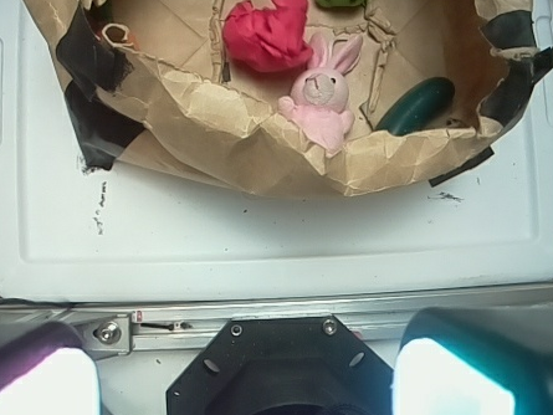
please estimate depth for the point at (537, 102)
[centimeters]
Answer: 31 cm
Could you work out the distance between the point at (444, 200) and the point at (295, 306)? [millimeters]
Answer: 130 mm
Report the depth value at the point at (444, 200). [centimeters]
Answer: 30 cm
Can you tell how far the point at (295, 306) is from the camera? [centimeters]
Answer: 29 cm
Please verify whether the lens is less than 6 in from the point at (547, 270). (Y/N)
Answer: N
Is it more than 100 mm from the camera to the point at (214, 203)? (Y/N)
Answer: Y
